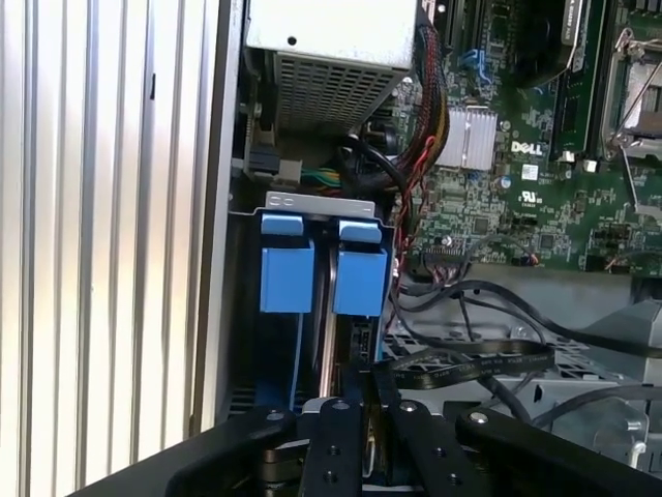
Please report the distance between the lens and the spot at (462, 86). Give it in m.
0.305
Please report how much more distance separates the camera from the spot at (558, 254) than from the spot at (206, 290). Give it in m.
0.185
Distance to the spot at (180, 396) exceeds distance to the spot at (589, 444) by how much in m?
0.089
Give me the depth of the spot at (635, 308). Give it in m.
0.271
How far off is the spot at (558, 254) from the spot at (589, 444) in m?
0.159
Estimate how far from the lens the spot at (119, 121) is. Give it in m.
0.290
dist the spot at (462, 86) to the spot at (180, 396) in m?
0.317
